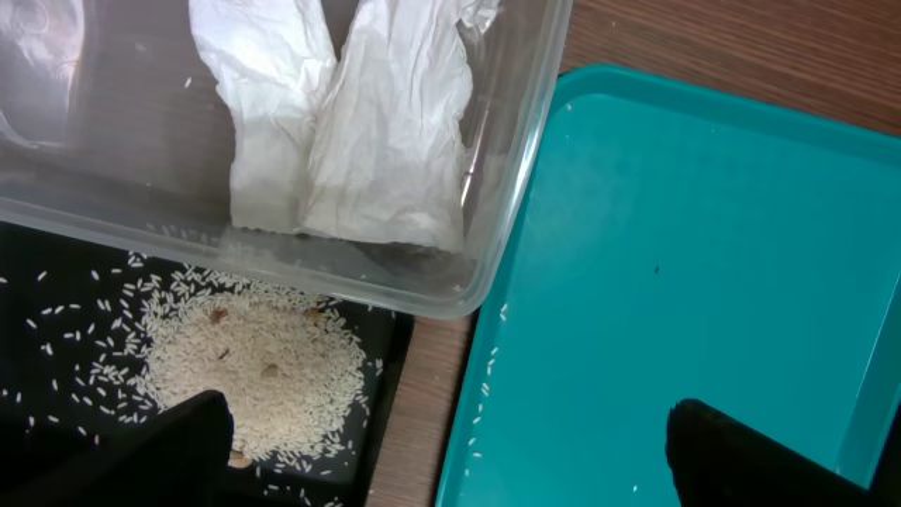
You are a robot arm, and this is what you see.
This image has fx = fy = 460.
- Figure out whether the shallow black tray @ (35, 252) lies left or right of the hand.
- Left
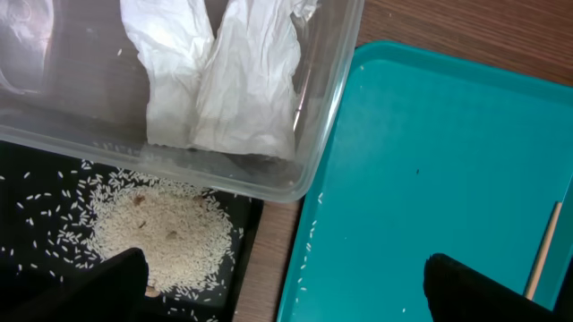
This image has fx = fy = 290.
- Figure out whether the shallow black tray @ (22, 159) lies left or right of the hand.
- Left
